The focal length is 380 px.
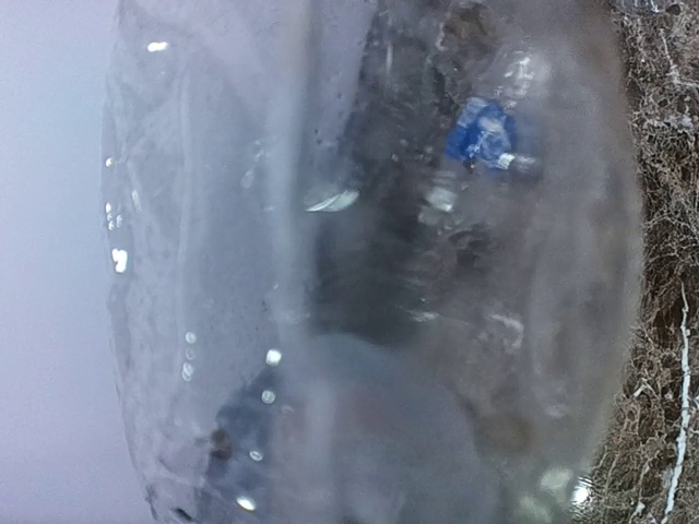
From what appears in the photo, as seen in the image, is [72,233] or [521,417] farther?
[72,233]

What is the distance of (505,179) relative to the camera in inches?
13.37

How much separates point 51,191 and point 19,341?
7.47 inches

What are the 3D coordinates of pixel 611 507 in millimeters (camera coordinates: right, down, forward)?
(211, 191, 195)

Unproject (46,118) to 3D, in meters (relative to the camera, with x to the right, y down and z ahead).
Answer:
(-0.350, -0.172, 0.327)

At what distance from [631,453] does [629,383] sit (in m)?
0.056

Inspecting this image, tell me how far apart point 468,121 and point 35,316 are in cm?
53.1

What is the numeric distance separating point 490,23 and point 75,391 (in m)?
0.714

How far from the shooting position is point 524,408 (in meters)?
0.279

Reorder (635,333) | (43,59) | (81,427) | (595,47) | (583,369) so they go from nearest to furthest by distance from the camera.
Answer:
(635,333) < (583,369) < (595,47) < (43,59) < (81,427)

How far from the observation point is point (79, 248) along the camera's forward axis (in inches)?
14.94

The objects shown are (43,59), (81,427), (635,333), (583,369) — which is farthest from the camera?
(81,427)

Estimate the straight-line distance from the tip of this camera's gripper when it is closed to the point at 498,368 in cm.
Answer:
26.0

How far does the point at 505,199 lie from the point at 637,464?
267mm

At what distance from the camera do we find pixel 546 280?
0.956 ft

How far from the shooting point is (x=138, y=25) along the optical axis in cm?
37.0

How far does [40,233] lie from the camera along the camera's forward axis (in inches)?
13.64

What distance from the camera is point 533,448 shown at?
263mm

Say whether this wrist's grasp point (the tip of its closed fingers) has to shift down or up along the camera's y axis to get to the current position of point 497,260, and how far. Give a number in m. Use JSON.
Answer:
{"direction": "up", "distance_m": 0.056}

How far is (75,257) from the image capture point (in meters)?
0.378

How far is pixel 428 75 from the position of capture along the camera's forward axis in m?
0.447

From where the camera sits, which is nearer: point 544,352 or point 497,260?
point 544,352

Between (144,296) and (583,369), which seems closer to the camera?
(583,369)

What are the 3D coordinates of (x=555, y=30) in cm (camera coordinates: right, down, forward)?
(23.7, -25.7, 31.1)

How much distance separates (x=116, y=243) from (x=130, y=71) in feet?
0.721

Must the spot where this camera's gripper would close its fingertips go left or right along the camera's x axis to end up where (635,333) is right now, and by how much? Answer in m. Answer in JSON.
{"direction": "right", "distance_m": 0.223}

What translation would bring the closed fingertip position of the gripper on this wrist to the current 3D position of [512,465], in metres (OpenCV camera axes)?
(0.149, 0.125, 0.181)
